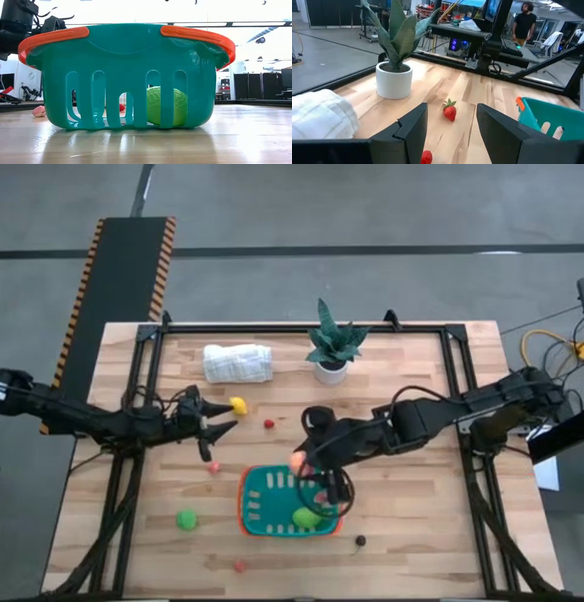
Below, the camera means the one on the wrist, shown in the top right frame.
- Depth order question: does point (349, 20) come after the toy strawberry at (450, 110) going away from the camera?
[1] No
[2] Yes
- [2] Yes
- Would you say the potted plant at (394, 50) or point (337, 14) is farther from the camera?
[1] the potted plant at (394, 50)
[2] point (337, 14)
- [2] point (337, 14)
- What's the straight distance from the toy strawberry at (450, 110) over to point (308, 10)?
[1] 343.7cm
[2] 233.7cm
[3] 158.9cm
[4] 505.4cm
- [4] 505.4cm
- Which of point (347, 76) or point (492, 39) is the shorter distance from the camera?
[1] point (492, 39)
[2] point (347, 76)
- [2] point (347, 76)
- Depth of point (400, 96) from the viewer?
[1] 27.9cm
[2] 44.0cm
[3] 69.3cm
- [2] 44.0cm
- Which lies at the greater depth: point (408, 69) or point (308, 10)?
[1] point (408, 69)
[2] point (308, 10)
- [2] point (308, 10)
